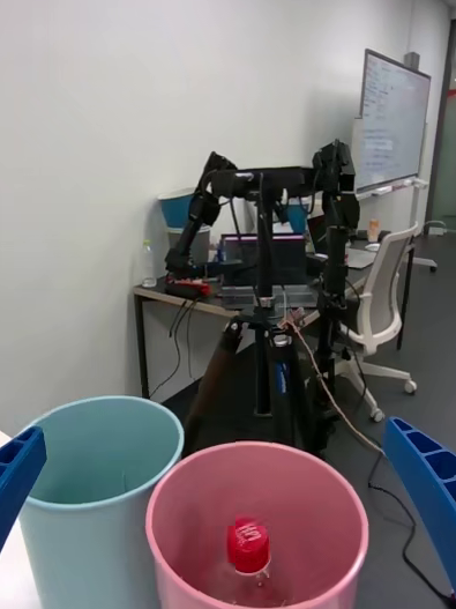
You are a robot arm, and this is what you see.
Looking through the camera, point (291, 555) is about 16.8 inches away.
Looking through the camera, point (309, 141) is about 122.1 inches away.
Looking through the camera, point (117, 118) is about 69.7 inches away.
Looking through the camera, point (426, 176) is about 234.9 inches away.
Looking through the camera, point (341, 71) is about 129.8 inches away.
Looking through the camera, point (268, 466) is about 16.4 inches away.
